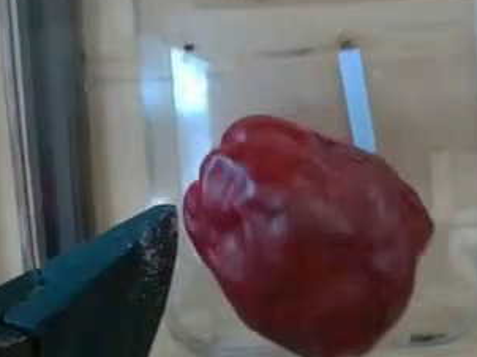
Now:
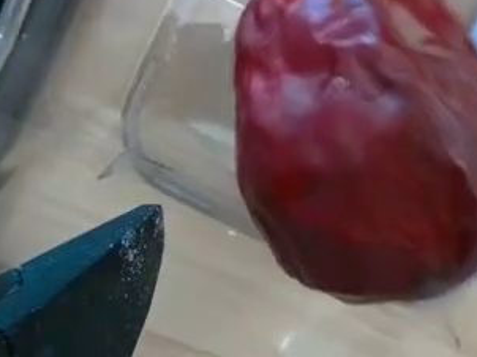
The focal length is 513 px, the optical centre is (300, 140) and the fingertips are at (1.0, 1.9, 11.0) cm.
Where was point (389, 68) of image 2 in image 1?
[269, 200]
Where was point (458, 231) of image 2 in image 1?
[374, 273]
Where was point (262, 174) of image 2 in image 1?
[250, 309]
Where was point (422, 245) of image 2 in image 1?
[359, 296]
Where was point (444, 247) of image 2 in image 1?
[374, 289]
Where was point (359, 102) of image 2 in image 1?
[265, 232]
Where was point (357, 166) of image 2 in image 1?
[288, 271]
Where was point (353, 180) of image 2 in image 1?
[291, 281]
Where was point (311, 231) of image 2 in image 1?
[288, 325]
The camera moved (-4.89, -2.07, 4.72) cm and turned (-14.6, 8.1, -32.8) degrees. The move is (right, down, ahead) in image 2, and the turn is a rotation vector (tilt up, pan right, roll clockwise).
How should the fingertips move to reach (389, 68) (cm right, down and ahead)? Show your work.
Match in image 1: (269, 200)
Lens distortion: small
With the camera's turn undone = (269, 200) rotated by (14.6, -8.1, 32.8) degrees = (207, 27)
Parallax in x = 207 - 389 = -182 px
Pixels from centre = 207 - 300 = -93 px
Depth = (focal length * move right - pixels from centre * move ahead) / parallax = (513 * (-4.89) - (-93) * 4.72) / (-182) = (-2508.57 - (-438.96)) / (-182) = -2069.61 / (-182) = 11.4 cm
Right of the camera = (x - centre x) * depth / focal length = (389 - 300) * 11.4 / 513 = 2.0 cm
Down from the camera = (y - centre y) * depth / focal length = (68 - 140) * 11.4 / 513 = -1.6 cm
Offset = (right, down, depth) - fingertips = (2.0, -1.6, 11.4) - (1.0, 1.9, 11.0) = (1.0, -3.5, 0.4) cm
Between the fingers? no
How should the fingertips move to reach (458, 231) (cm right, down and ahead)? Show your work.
Match in image 1: (374, 273)
Lens distortion: small
With the camera's turn undone = (374, 273) rotated by (14.6, -8.1, 32.8) degrees = (258, 144)
Parallax in x = 258 - 458 = -200 px
Pixels from centre = 258 - 300 = -42 px
Depth = (focal length * move right - pixels from centre * move ahead) / parallax = (513 * (-4.89) - (-42) * 4.72) / (-200) = (-2508.57 - (-198.24)) / (-200) = -2310.33 / (-200) = 11.6 cm
Right of the camera = (x - centre x) * depth / focal length = (458 - 300) * 11.6 / 513 = 3.6 cm
Down from the camera = (y - centre y) * depth / focal length = (231 - 140) * 11.6 / 513 = 2.1 cm
Offset = (right, down, depth) - fingertips = (3.6, 2.1, 11.6) - (1.0, 1.9, 11.0) = (2.6, 0.2, 0.6) cm
Between the fingers? maybe
